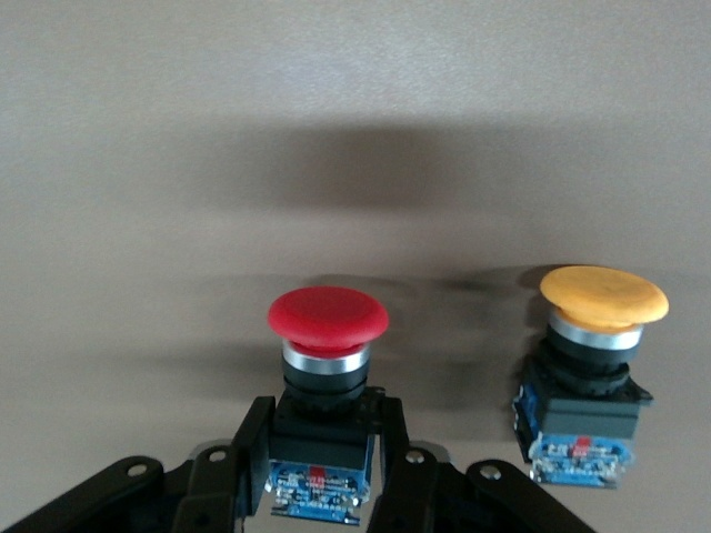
[INFO] est. distance the point at [376, 391] to the red mushroom-capped button at [327, 320]: 4.2 centimeters
[INFO] the red mushroom-capped button at [327, 320] distance from viewpoint: 13.4 centimeters
[INFO] est. distance the point at [627, 272] to the point at [47, 177]: 23.0 centimeters
[INFO] Euclidean the point at [586, 176]–the point at [487, 462]: 10.6 centimeters
[INFO] 3D dist the point at [483, 172] to the point at [288, 148]: 7.2 centimeters
[INFO] the point at [487, 462] camera depth: 11.1 centimeters
